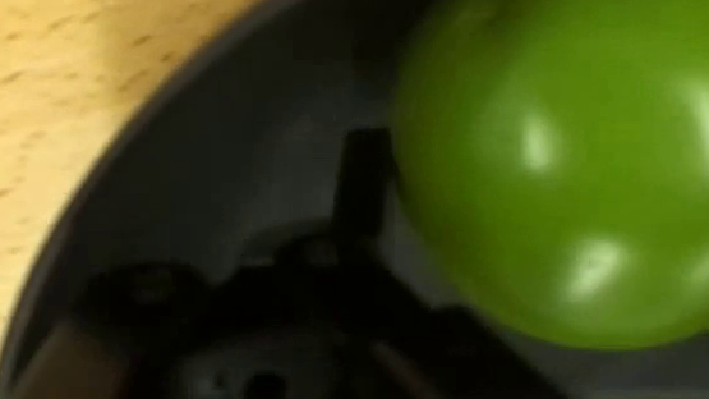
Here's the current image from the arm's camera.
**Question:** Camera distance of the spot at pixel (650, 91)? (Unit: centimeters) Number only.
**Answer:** 12.1

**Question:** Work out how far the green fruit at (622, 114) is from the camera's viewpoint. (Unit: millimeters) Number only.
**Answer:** 122

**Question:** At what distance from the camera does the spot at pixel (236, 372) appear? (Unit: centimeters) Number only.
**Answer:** 11.2

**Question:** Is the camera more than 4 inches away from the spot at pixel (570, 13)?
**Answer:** Yes

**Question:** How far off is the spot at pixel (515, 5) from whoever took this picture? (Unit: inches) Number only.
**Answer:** 5.0

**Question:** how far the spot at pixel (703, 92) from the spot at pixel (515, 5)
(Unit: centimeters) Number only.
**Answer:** 2.8

